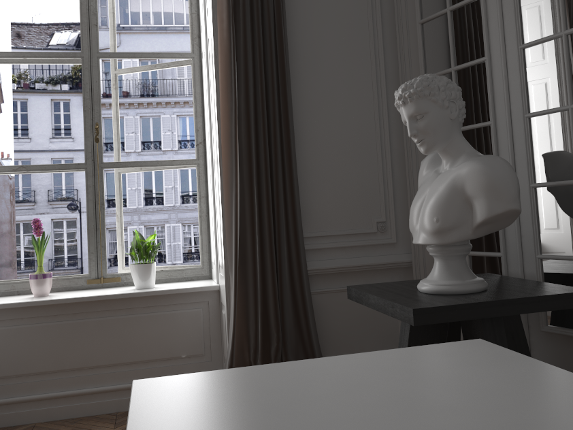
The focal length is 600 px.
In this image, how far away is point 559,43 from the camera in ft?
8.64

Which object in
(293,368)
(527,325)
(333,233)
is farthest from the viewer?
(333,233)

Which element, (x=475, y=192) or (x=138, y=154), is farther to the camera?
(x=138, y=154)

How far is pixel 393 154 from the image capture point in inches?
145

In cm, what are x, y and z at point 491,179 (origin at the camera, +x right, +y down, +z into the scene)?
(78, -14, 226)

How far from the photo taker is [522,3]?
279 cm

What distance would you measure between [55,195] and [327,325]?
13.6 ft

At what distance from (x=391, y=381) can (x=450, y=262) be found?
1.28 m

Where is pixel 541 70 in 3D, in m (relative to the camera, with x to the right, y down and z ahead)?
(1.18, -0.67, 2.73)

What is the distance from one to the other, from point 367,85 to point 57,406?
2.62 metres

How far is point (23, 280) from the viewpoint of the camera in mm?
3854

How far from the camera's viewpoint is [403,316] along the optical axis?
2.24 m

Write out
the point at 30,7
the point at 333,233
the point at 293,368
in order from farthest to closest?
the point at 30,7
the point at 333,233
the point at 293,368

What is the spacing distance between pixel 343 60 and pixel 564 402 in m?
2.83

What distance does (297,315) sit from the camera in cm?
342

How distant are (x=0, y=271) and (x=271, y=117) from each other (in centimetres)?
431

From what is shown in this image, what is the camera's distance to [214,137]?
3.64 meters

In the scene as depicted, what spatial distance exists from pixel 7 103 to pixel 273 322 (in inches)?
181

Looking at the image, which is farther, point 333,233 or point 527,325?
point 333,233

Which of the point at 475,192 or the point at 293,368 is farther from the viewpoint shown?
the point at 475,192

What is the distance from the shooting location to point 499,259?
3034mm

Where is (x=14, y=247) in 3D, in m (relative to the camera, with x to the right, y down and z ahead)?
(-2.85, 0.33, 6.43)

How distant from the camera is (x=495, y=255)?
120 inches
